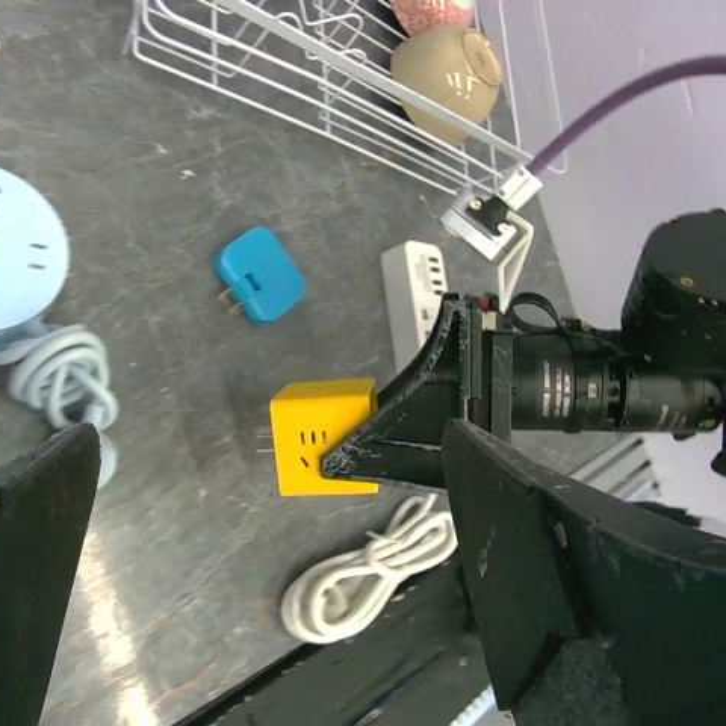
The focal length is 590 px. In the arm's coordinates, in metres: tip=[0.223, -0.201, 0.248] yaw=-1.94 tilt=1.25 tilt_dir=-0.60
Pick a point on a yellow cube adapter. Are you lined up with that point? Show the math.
Yellow cube adapter: pixel (315, 415)
Going straight down, the gripper lands at: (40, 498)
Offset right in the picture ≈ 0.125 m
Offset up in the picture ≈ 0.047 m
Picture right, in the arm's axes = (cos(yaw), sin(yaw)) = (cos(-1.94), sin(-1.94)) = (-0.361, -0.933)
Picture up, in the arm's axes = (-sin(yaw), cos(yaw)) = (0.933, -0.361)
Move = offset right × picture right + offset up × picture up = 0.125 × (-0.361, -0.933) + 0.047 × (0.933, -0.361) = (-0.001, -0.134) m
Target = tip + move = (0.223, -0.201) + (-0.001, -0.134) = (0.222, -0.335) m
Distance to move = √((-0.001)² + (-0.134)²) = 0.134 m
Lined up (within 0.02 m)? 0.134 ≥ 0.02, so no
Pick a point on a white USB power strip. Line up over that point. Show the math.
White USB power strip: pixel (415, 279)
Going straight down, the gripper lands at: (40, 498)
Offset right in the picture ≈ 0.286 m
Offset up in the picture ≈ 0.198 m
Picture right, in the arm's axes = (cos(yaw), sin(yaw)) = (cos(-1.94), sin(-1.94)) = (-0.361, -0.933)
Picture up, in the arm's axes = (-sin(yaw), cos(yaw)) = (0.933, -0.361)
Move = offset right × picture right + offset up × picture up = 0.286 × (-0.361, -0.933) + 0.198 × (0.933, -0.361) = (0.081, -0.338) m
Target = tip + move = (0.223, -0.201) + (0.081, -0.338) = (0.304, -0.539) m
Distance to move = √(0.081² + (-0.338)²) = 0.348 m
Lined up to begin with (within 0.02 m)? 0.348 ≥ 0.02, so no
